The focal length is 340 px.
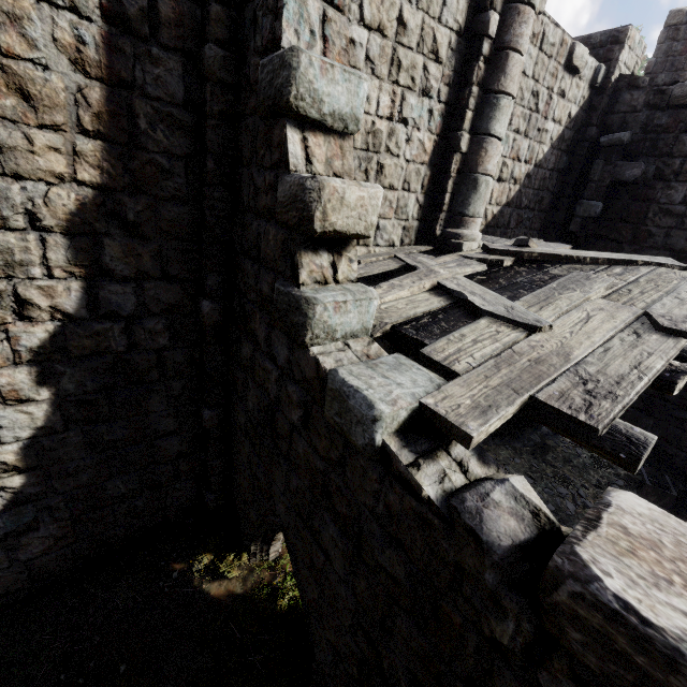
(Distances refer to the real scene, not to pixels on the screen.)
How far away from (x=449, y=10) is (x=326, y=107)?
410cm

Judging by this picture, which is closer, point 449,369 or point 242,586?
point 449,369

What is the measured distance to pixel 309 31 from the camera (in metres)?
3.08

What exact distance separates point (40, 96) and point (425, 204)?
5.50 m

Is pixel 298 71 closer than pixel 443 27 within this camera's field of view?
Yes

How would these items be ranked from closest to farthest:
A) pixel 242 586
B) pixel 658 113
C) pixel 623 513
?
pixel 623 513
pixel 242 586
pixel 658 113

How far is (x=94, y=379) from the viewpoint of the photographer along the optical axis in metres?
4.22

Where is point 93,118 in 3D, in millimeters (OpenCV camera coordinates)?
(-2422, -2183, 3334)

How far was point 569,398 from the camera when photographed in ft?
8.39

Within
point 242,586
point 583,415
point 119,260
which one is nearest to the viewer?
point 583,415

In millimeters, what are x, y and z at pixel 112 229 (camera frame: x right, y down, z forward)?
(-2527, -1249, 3752)

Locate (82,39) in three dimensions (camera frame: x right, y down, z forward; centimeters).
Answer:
(-235, -274, 309)

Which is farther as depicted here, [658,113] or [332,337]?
[658,113]

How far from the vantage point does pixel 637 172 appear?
801 cm

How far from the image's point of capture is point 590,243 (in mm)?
9008

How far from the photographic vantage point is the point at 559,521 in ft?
21.9

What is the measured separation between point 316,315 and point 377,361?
669 mm

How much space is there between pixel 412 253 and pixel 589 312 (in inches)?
122

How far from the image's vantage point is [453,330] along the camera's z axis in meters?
3.56

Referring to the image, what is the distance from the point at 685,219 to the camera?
7602 millimetres

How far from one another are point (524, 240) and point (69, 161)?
245 inches

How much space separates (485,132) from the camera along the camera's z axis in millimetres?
6012

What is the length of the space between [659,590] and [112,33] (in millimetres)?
5516
